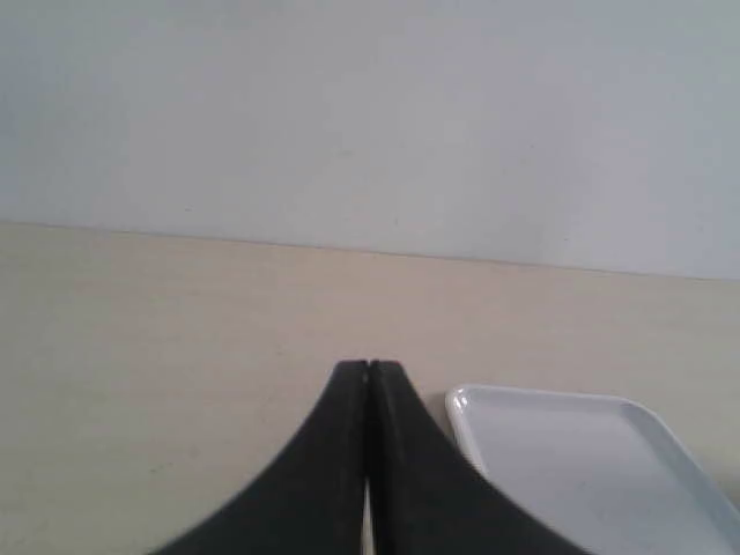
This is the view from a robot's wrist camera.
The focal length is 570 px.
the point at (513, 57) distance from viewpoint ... 0.633 m
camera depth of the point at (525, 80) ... 0.648 m
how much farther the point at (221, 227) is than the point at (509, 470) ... 0.262 m
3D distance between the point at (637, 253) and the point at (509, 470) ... 0.496 m
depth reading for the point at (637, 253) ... 0.798 m
